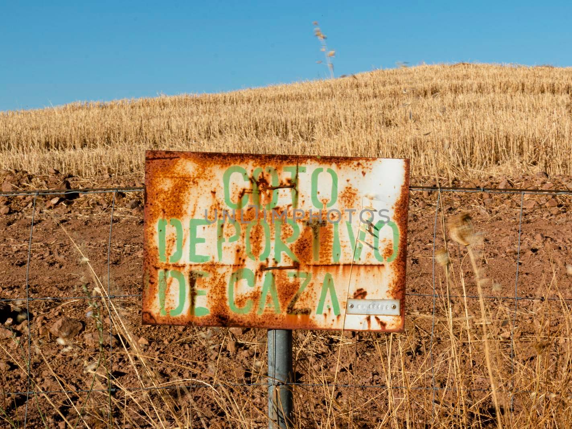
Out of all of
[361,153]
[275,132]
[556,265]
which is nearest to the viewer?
[556,265]

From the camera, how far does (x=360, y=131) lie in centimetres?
948

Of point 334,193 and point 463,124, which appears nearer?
point 334,193

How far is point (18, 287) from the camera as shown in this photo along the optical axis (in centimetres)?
431

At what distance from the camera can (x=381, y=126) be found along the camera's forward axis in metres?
10.8

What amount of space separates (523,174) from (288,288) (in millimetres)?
5986

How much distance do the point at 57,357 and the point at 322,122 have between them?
29.4ft

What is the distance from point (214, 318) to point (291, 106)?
13126mm

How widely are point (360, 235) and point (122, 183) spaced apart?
600 cm

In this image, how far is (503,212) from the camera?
5.95 m

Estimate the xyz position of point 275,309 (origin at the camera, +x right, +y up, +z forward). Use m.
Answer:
(-0.03, -0.29, 1.76)

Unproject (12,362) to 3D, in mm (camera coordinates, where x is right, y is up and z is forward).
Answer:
(-1522, -820, 3247)

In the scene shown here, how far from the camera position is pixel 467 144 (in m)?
7.80

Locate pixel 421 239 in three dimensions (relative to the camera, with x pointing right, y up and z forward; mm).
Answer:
(1244, -229, 5296)

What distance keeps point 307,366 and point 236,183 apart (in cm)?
172

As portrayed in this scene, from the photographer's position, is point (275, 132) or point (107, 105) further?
point (107, 105)

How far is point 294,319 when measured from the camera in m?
1.77

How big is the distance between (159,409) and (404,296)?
1076 millimetres

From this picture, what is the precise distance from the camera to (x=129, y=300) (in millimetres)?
3999

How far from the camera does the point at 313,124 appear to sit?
1172 cm

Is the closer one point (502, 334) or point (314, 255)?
point (314, 255)

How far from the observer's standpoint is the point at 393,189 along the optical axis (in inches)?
69.1

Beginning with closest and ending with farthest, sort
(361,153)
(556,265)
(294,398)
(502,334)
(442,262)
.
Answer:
(442,262) → (294,398) → (502,334) → (556,265) → (361,153)
